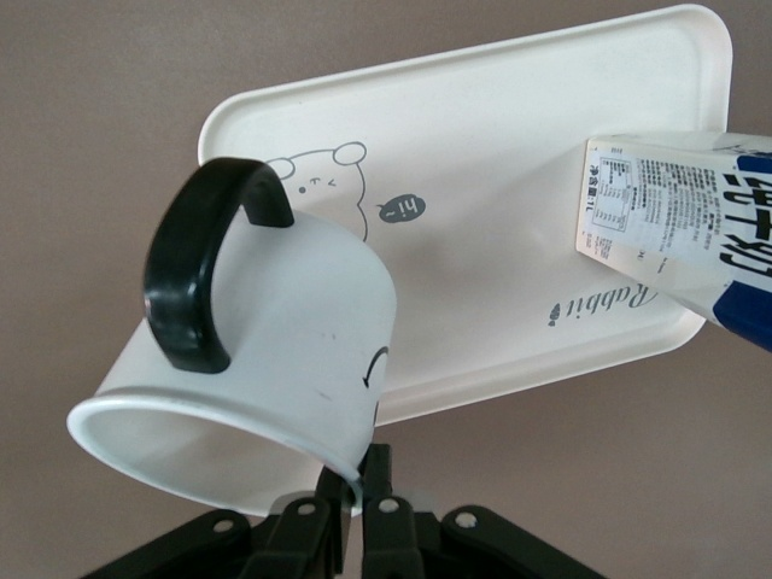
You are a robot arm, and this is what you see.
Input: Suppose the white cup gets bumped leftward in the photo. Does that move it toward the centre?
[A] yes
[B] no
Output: B
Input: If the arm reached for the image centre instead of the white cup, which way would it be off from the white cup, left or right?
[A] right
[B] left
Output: A
